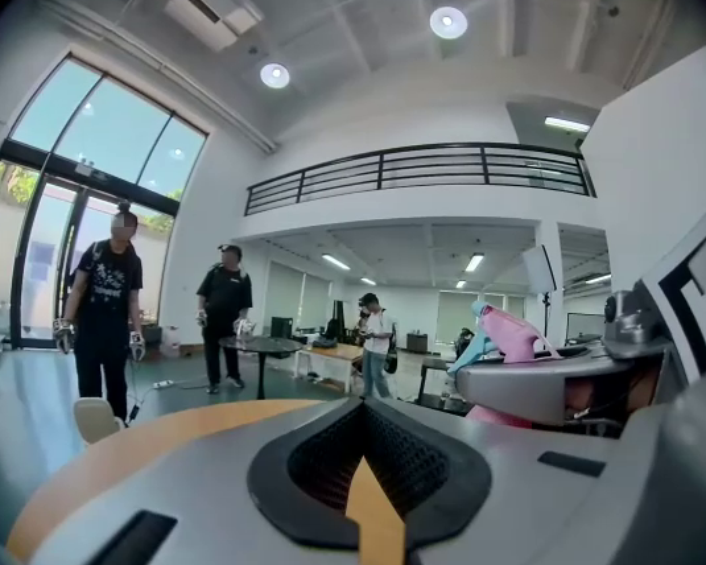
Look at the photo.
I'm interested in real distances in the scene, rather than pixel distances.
Length of the straight line joining the point at column 326, row 316 and the point at column 484, row 232? No need to be exact. Tell me briefly.
Straight line: 5.4 m.
please estimate depth for the point at column 273, row 256
No need to be exact. Tell me briefly.
Close to 4.5 m.
Between the point at column 326, row 316 and the point at column 236, row 133, which is nearer the lens? Tell me briefly.
The point at column 236, row 133 is closest.
Where along the depth axis is the point at column 484, row 232, counting from the camera? No need to be exact. Tell me briefly.
The depth is 2.4 m.
For this image, determine the depth of the point at column 256, row 246. No need to be exact. Tell me briefly.
Its depth is about 4.0 m.
Distance of the point at column 279, row 324 from the lens? No need to be exact. Tell me briefly.
I'd estimate 4.2 m.
How far does the point at column 256, row 246 sit from the point at column 236, row 133? No need to be exact. Tell me briefly.
It comes to 2.3 m.
Measure the straight-line distance from the point at column 413, row 265 to the point at column 279, row 324. No need to be exact. Tell me briefly.
Around 3.3 m, point to point.
